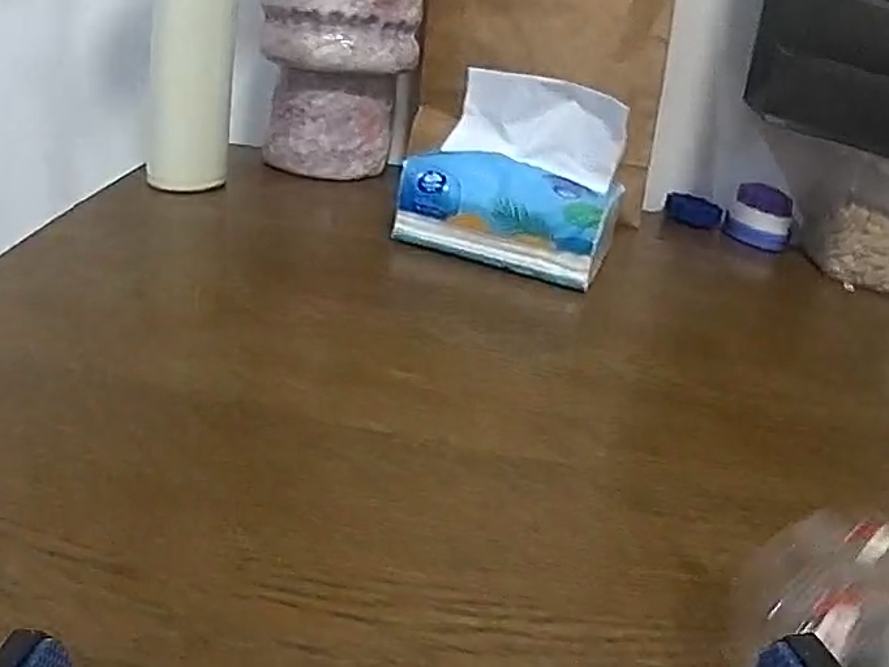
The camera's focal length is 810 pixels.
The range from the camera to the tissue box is 19.5 in.
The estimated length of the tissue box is 5.4 in.
